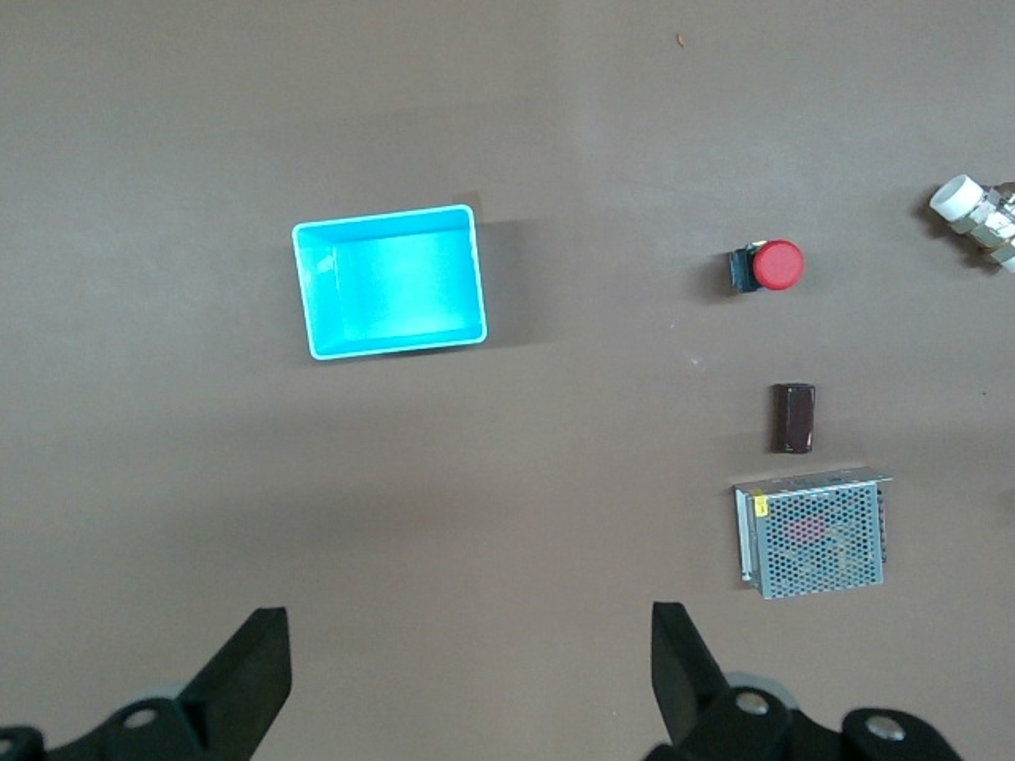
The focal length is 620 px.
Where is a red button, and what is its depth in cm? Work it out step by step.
Location: (777, 265)
Opposite edges: (755, 276), (801, 253)
Apparent size = √((801 - 755)² + (276 - 253)²) = 51 px
Real size ≈ 4.0 cm
Distance from the camera = focal length × real size / apparent size = 620 × 4.0 / 51 = 48.6 cm
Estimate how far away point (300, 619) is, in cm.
60.7
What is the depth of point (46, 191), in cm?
55.0
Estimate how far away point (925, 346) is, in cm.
55.7
